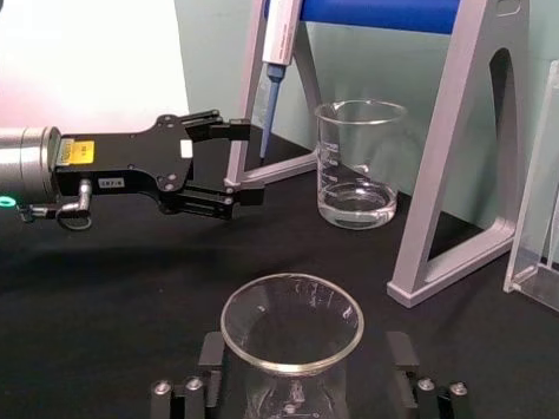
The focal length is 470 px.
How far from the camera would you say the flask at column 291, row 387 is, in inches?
5.6in.

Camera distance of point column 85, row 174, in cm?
32.8cm.

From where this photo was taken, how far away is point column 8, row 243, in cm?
48.5cm.

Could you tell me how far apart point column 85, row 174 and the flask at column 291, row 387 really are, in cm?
24.6cm.

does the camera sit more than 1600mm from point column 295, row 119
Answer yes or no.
No.

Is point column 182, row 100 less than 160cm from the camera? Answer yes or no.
Yes.

